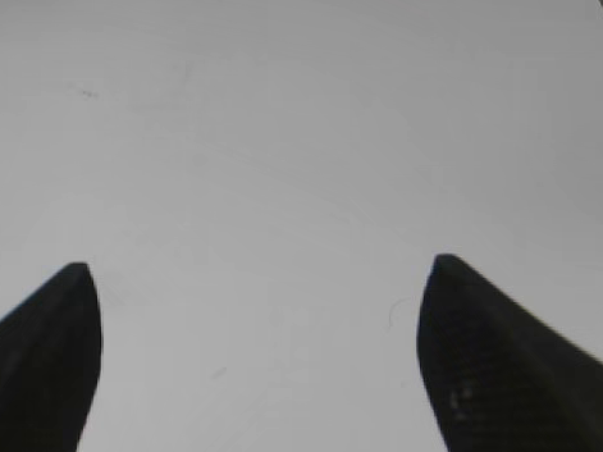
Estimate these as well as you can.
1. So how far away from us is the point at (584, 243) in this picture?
~15.3 inches.
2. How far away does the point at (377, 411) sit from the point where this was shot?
~12.7 inches.
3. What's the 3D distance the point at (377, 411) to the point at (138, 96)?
~10.3 inches.
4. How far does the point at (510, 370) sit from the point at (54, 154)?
~14.4 inches.
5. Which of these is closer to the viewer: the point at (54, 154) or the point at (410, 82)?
The point at (54, 154).
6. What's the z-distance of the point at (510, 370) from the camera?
~3.5 inches.
